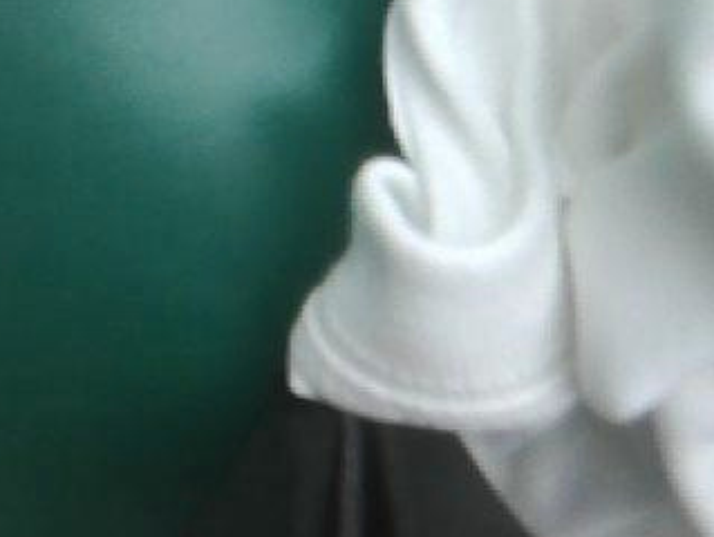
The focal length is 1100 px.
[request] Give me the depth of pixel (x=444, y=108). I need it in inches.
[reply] Estimated at 4.0 in.
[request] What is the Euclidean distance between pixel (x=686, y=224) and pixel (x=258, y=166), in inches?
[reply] Approximately 1.6 in.
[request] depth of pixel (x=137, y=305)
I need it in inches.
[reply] Depth: 4.3 in.
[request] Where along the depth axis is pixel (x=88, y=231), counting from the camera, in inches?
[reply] Looks like 4.1 in.
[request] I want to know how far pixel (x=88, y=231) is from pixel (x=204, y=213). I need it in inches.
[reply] They're about 0.4 in apart.
